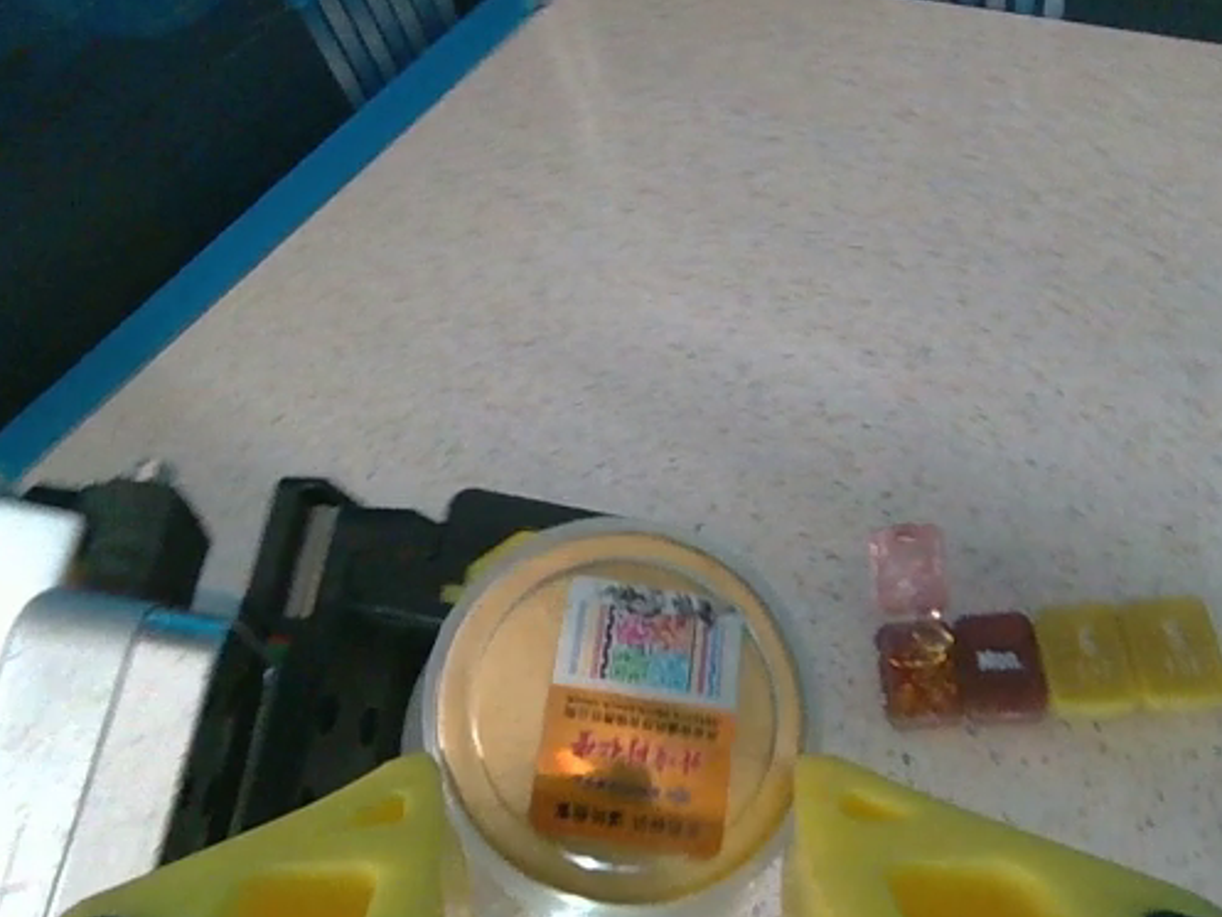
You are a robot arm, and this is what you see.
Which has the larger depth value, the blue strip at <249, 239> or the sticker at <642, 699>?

the blue strip

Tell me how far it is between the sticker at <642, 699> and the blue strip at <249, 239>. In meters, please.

0.693 meters

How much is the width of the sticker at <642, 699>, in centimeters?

1.7 centimeters

